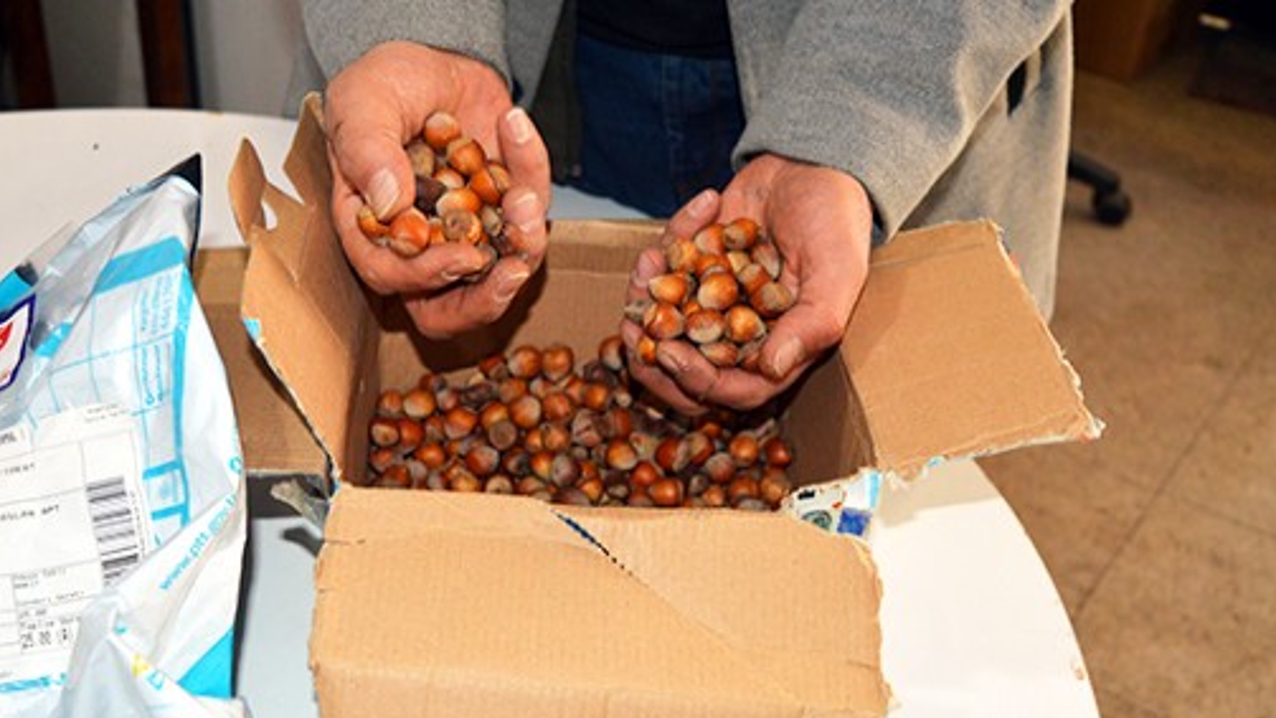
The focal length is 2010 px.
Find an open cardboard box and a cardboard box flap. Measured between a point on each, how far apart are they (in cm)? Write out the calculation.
Open cardboard box: at (615, 572), depth ≈ 93.4 cm
Cardboard box flap: at (597, 630), depth ≈ 90.8 cm
Offset in the image plane ≈ 2.6 cm
Depth offset = 93.4 - 90.8 = 2.6 cm
Straight-line distance = √(offset in the image plane² + depth offset²) = √(2.6² + 2.6²) = 3.7 cm
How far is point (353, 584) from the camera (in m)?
0.915
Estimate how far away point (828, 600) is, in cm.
92.5
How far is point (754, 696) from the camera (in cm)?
88.7
